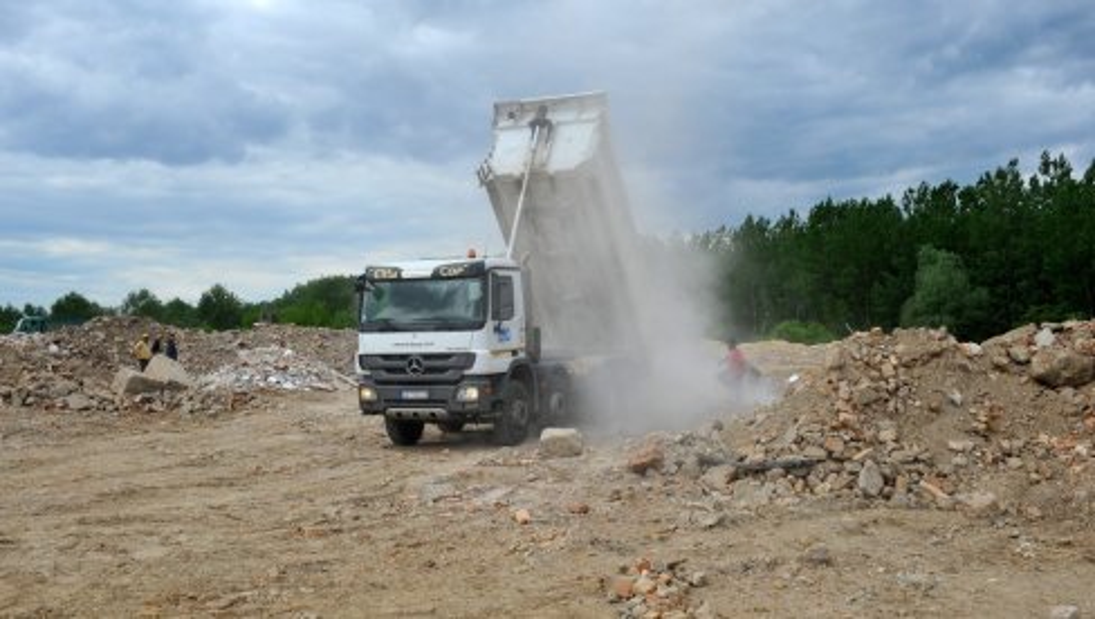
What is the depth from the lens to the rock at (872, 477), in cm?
1044.9
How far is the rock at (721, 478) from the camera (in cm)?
1100.4
